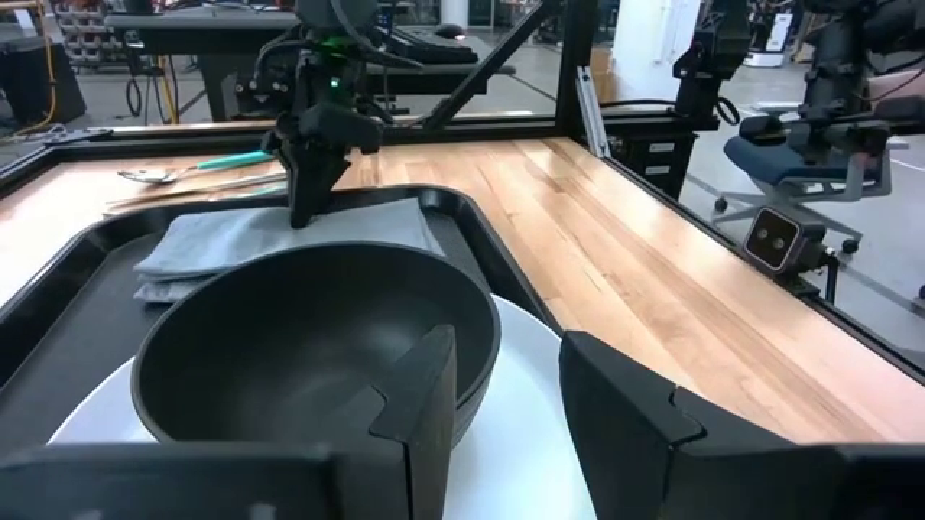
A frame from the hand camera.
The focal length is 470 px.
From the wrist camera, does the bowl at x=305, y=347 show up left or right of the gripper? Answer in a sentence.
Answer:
To grasp the bowl at x=305, y=347, the jaws have to slide left.
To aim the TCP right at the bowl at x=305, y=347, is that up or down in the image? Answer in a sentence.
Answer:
Judging by the wrist camera, the tool tip reaches alignment with the bowl at x=305, y=347 by moving down.
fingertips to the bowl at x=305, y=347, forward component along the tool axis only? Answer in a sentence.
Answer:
Ignoring sideways offset, the bowl at x=305, y=347 is ahead of the fingertips along the gripper's pointing direction by 5.7 in.
